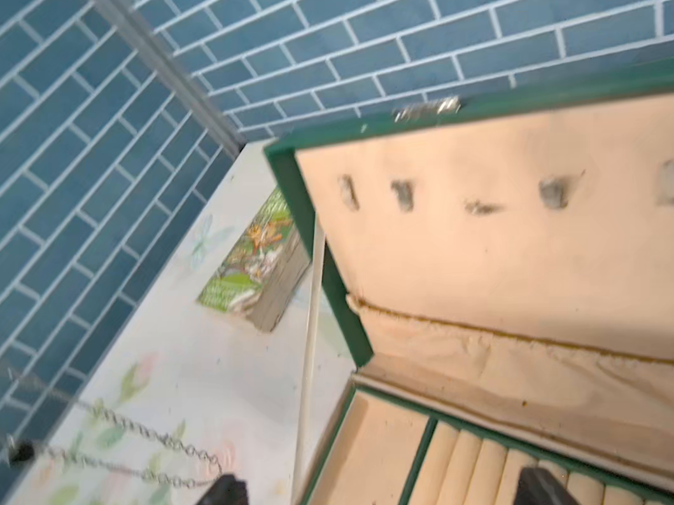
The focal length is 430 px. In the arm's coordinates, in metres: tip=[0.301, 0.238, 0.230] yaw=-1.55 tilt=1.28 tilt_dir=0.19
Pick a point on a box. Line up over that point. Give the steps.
Box: at (558, 231)
Spot straight below the gripper: below the image
Offset right in the image ≈ 0.057 m
Offset up in the image ≈ 0.113 m
Image right, in the arm's axes = (cos(yaw), sin(yaw)) = (cos(-1.55), sin(-1.55)) = (0.021, -1.000)
Image up, in the arm's axes = (-sin(yaw), cos(yaw)) = (1.000, 0.021)
Move = offset right * image right + offset up * image up = 0.057 * (0.021, -1.000) + 0.113 * (1.000, 0.021) = (0.114, -0.055) m
Target = tip + move = (0.301, 0.238) + (0.114, -0.055) = (0.415, 0.183) m
Distance to move = sqrt(0.114^2 + (-0.055)^2) = 0.127 m
Lined up to begin with (within 0.02 m)? 0.127 >= 0.02, so no
